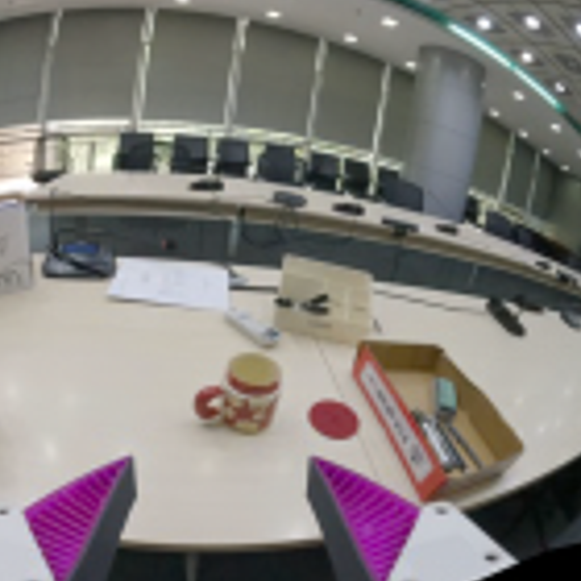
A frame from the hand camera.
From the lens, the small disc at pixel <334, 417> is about 58 cm away.
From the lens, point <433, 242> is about 230 cm away.
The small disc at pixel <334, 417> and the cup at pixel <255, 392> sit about 18 cm from each other.
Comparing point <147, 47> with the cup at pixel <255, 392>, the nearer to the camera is the cup at pixel <255, 392>.
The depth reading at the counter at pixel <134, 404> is 51 cm.
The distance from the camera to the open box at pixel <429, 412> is 64 cm.
